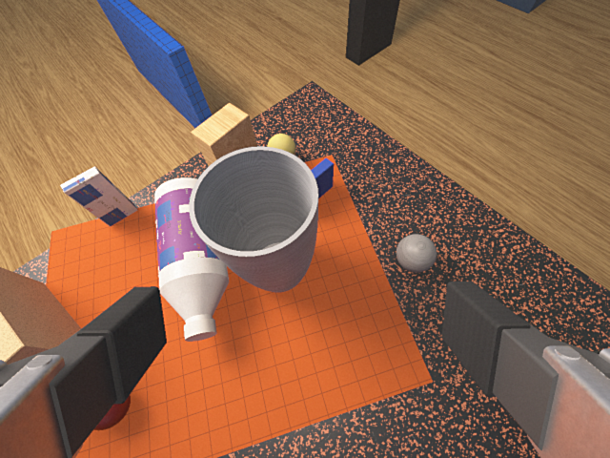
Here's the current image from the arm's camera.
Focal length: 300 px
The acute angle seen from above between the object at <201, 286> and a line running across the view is 75°.
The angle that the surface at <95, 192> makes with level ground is 90°.
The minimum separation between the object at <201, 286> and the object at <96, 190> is 1.9 inches.
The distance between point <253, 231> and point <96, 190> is 7.5 inches.
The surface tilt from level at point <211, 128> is 0°.
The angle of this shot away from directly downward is 27°.
